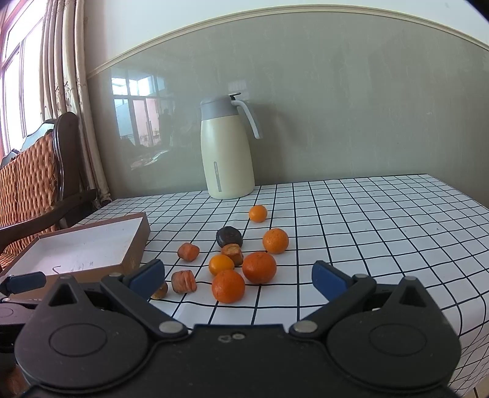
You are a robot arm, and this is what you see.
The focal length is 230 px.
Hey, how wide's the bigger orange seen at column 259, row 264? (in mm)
approximately 42 mm
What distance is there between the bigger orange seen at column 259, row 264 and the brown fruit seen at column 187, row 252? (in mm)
approximately 128 mm
